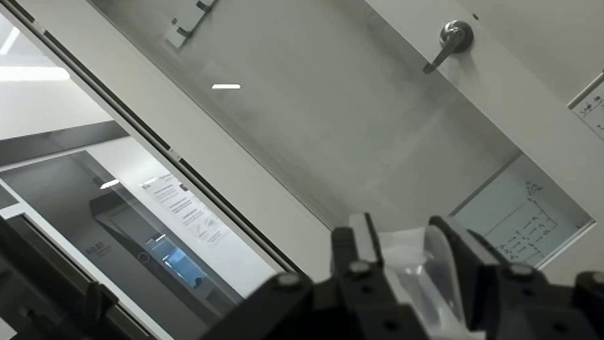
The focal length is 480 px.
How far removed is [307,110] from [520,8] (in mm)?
783

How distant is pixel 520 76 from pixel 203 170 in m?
1.142

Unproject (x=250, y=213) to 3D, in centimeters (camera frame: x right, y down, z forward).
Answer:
(-19.3, 16.4, 180.5)

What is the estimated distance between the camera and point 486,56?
1.531 meters

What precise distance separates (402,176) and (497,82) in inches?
18.06

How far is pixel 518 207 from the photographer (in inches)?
65.12

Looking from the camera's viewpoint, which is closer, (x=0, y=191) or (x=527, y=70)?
(x=527, y=70)

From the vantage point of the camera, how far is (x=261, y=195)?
178.7cm

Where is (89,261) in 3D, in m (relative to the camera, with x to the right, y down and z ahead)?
(-1.378, 0.595, 3.137)

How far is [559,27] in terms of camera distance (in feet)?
5.102

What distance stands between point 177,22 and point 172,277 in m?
2.223

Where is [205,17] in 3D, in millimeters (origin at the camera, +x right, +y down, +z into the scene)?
(-345, -544, 1759)

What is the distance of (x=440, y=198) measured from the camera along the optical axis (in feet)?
5.762

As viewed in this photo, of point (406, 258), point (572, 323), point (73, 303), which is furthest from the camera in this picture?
point (73, 303)

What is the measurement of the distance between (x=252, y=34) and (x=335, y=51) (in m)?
0.301

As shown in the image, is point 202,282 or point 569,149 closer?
point 569,149

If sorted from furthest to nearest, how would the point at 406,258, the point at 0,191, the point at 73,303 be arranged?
1. the point at 0,191
2. the point at 73,303
3. the point at 406,258

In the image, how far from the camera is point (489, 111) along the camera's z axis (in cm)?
154.9

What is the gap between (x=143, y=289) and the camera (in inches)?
128.49

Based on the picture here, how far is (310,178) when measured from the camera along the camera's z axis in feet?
6.047

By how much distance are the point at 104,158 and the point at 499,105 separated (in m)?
3.003

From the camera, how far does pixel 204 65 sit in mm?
1811

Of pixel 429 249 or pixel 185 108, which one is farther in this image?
pixel 185 108
